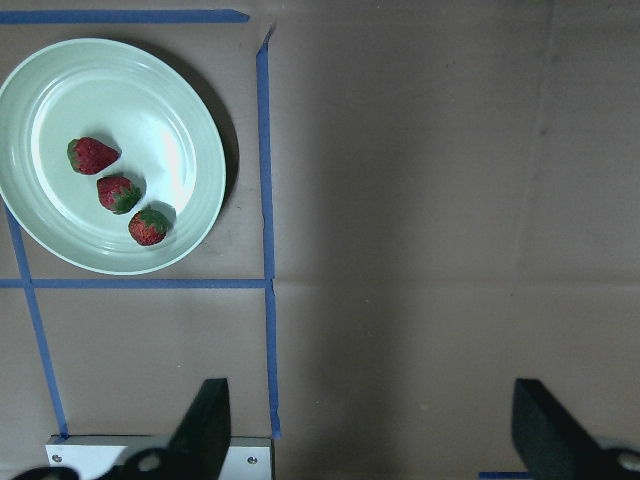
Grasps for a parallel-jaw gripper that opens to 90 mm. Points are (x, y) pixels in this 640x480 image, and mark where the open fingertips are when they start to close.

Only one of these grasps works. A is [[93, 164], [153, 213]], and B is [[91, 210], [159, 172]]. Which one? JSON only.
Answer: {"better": "B", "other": "blocked"}

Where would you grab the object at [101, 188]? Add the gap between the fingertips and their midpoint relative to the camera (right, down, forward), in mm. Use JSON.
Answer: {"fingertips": [[87, 205], [162, 176]], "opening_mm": 75, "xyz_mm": [-181, -43, 415]}

